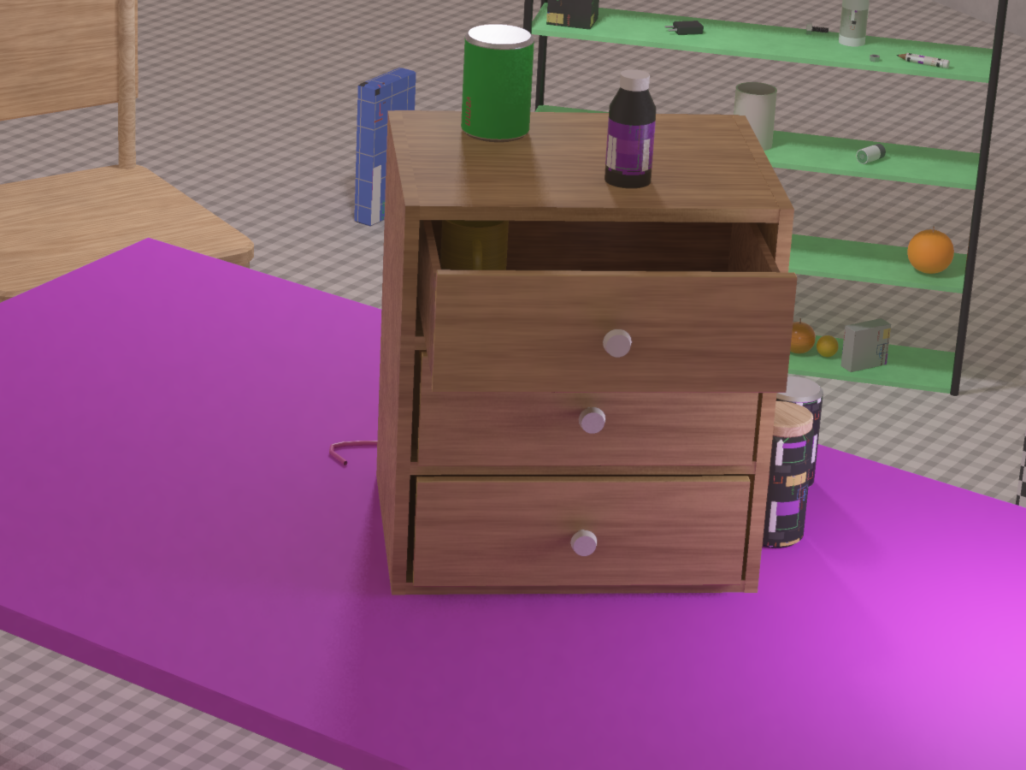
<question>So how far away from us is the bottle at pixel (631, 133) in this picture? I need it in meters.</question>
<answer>2.91 meters</answer>
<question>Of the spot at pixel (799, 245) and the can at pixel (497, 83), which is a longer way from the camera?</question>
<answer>The spot at pixel (799, 245)</answer>
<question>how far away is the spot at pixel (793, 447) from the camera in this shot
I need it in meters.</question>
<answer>3.13 meters</answer>
